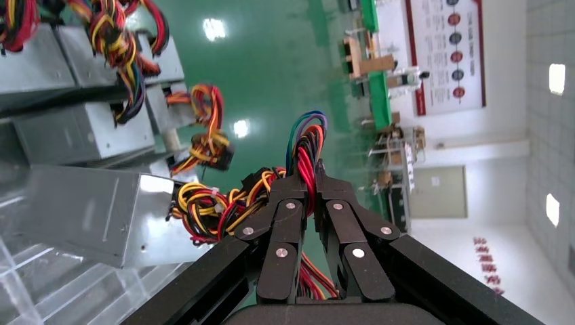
In camera coordinates, pixel <85, 268> has a depth of 44.2 cm.
Pixel <169, 56> sits 45.0 cm from the camera.
As the crow flies, pixel <153, 172> to pixel <34, 271> is 20.0 cm.
Going straight from pixel <117, 24> to pixel <85, 268> covers 35.6 cm.
The camera's distance to pixel <346, 188> comes out to 13.0 cm.
Seen from the camera, pixel <117, 24> lies at a depth of 30.7 cm.
